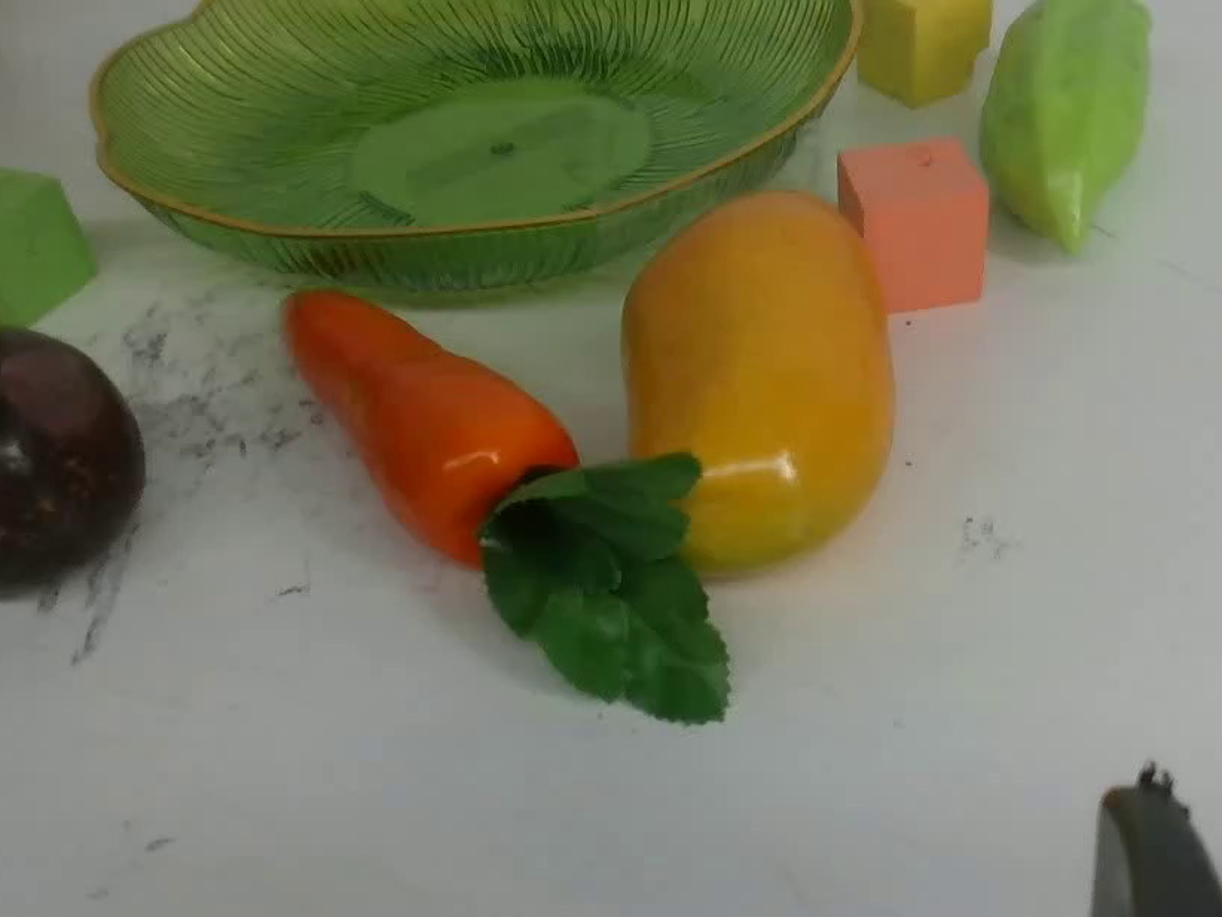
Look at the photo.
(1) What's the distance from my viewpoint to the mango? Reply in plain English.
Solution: The distance between the lens and the mango is 0.289 meters.
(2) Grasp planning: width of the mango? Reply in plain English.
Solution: In reality, the mango is 0.062 meters wide.
